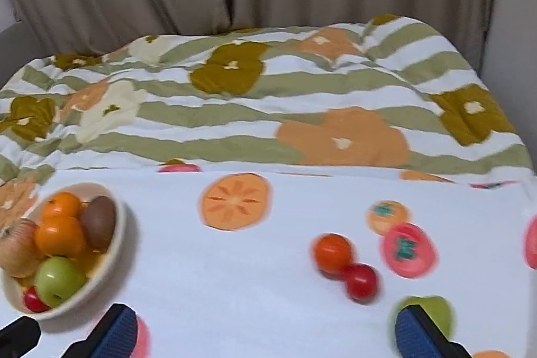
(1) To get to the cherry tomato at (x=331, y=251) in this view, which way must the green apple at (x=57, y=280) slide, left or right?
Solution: right
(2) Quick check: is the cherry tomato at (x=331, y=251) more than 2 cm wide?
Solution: Yes.
